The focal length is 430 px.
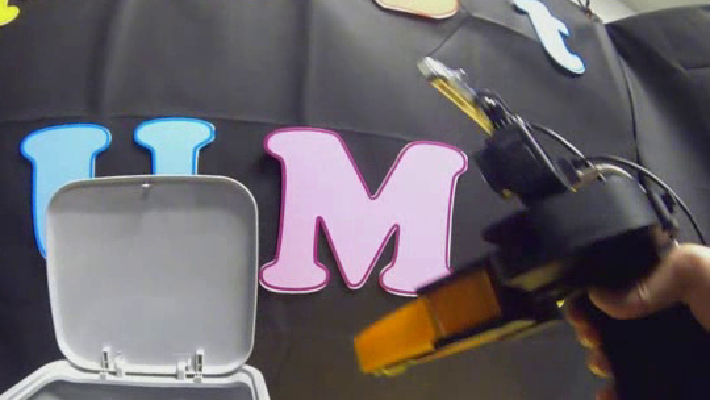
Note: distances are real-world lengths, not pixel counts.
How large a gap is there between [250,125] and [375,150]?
206 mm

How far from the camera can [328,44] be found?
691 millimetres

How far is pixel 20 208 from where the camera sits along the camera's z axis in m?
0.532

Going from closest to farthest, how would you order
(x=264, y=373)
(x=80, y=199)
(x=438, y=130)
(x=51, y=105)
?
1. (x=80, y=199)
2. (x=51, y=105)
3. (x=264, y=373)
4. (x=438, y=130)

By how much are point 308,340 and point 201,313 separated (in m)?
0.385

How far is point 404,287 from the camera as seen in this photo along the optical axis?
72.3 centimetres

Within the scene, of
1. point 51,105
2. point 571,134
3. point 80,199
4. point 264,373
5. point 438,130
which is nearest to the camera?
point 80,199

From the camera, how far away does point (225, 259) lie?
1.115 feet

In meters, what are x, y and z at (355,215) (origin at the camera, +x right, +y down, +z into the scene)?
(0.001, 0.028, 0.695)

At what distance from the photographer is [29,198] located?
0.537 meters

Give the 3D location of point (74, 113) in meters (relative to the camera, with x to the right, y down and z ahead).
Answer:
(-0.424, -0.193, 0.563)

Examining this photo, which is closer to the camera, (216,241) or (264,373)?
(216,241)

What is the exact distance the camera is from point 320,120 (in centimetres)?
68.3

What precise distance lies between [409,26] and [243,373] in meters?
0.721

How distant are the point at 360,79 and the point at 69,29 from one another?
50.4cm

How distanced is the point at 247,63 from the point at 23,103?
0.380m

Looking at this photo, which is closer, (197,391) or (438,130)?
(197,391)

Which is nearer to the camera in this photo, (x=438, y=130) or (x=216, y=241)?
(x=216, y=241)

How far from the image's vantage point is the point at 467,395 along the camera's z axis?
77.8 cm

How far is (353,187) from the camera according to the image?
694mm

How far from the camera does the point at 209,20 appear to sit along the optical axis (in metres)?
0.633

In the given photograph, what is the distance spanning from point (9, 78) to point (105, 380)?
2.037 feet

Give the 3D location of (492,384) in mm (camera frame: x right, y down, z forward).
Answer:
(318, 415, 793)
